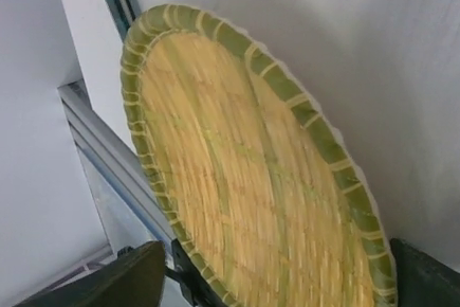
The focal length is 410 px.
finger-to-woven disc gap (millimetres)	45
